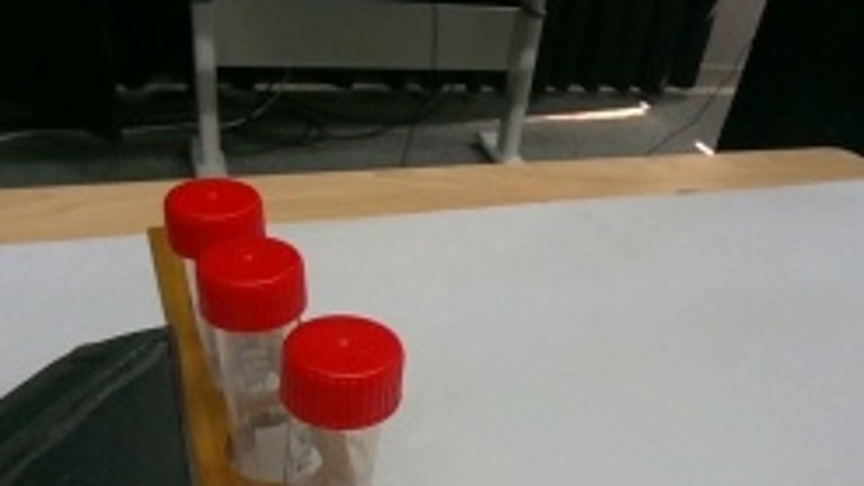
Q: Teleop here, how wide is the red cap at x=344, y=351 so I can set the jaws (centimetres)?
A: Approx. 2.0 centimetres
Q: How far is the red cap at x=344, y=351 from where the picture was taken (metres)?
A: Approx. 0.129 metres
